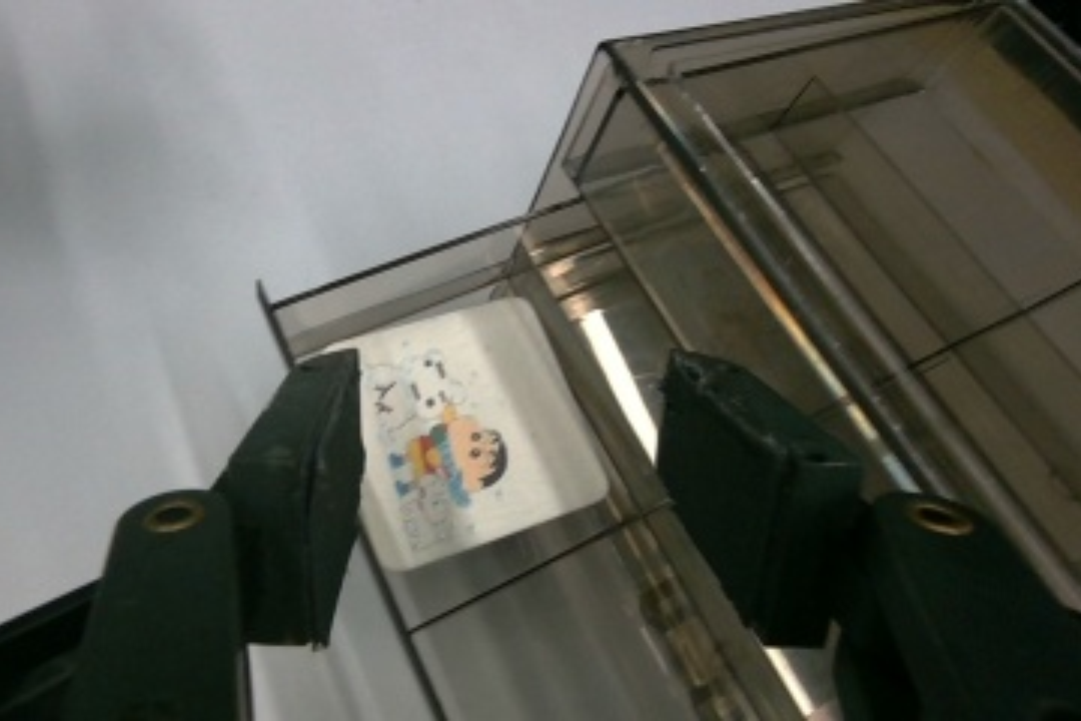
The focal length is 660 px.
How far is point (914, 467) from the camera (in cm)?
9.4
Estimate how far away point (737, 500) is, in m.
0.075
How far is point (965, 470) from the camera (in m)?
0.084
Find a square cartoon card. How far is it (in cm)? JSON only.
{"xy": [481, 464], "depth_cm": 15.1}
